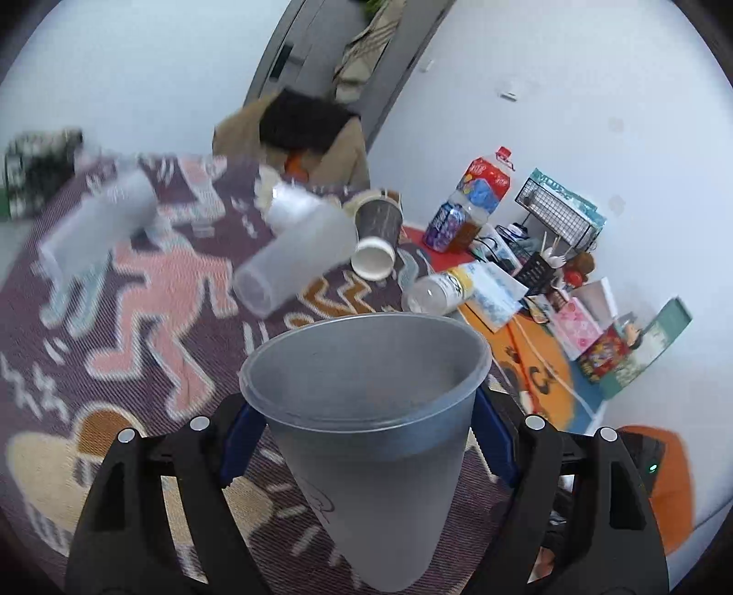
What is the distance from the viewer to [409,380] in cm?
13.6

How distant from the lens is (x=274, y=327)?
0.281 m

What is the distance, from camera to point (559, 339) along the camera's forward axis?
63.3cm

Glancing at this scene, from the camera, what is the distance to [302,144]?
0.865 meters

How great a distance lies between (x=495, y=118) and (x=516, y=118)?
0.380 feet

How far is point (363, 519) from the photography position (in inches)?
3.56

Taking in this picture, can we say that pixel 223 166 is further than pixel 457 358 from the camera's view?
Yes

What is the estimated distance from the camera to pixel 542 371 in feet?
1.573

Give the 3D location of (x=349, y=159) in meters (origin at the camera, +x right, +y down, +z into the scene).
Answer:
(-0.056, -0.436, 0.845)

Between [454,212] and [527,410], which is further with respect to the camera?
[454,212]

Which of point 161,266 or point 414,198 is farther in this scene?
point 414,198

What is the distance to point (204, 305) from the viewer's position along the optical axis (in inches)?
10.14

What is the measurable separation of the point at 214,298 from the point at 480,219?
23.98 inches

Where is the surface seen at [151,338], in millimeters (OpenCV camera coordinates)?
(-196, 41, 200)

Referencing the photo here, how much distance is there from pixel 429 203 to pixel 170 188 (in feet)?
4.006

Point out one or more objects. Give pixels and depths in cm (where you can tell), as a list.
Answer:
- clear bottle [440,289]
- dark paper cup [376,234]: 40.1 cm
- tall frosted grey cup [371,453]: 7.2 cm

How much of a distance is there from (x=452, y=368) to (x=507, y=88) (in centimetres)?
137.6

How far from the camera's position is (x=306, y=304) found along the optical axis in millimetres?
328
